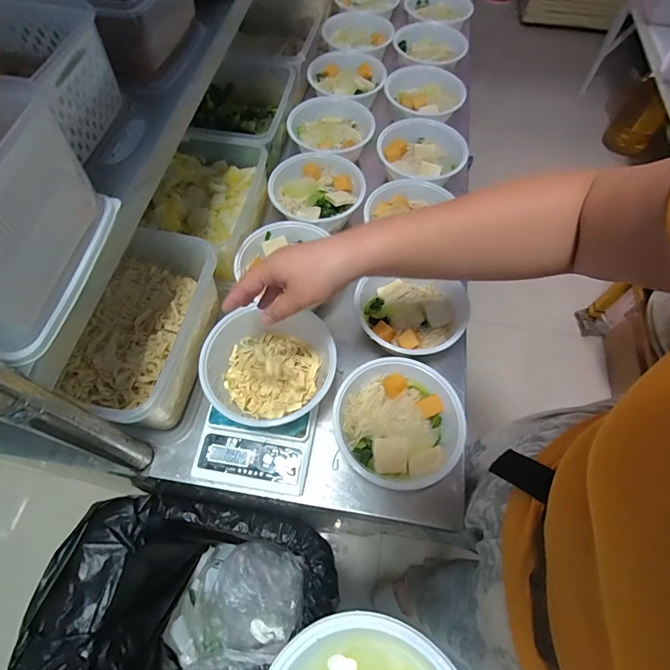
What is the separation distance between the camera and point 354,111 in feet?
2.69

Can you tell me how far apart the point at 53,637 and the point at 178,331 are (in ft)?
1.87

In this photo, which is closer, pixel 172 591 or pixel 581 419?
pixel 581 419

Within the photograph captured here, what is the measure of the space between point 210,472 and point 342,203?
1.581 ft

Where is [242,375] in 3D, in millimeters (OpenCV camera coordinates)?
(-123, 54, 540)

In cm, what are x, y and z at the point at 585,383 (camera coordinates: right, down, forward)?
(99.5, 19.3, 160.9)

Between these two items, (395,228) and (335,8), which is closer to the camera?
(395,228)

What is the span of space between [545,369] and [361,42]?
1329 mm

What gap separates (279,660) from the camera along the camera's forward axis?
0.33 metres

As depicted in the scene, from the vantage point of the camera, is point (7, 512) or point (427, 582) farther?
point (7, 512)

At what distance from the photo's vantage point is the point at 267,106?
89.4cm

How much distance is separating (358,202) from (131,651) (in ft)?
2.95

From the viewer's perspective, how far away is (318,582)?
71.8 centimetres

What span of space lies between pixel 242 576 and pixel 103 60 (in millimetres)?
903

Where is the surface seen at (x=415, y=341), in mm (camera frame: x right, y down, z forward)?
(116, 9, 583)

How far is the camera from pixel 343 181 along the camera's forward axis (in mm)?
726

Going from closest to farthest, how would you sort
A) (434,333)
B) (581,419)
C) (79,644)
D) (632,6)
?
(581,419), (434,333), (79,644), (632,6)

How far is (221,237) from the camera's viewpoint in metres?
0.67

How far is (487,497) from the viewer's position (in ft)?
1.47

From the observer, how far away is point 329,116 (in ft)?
2.70

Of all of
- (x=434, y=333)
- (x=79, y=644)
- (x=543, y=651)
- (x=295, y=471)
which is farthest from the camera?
(x=79, y=644)

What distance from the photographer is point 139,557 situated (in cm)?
77.9

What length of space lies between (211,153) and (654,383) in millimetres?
739
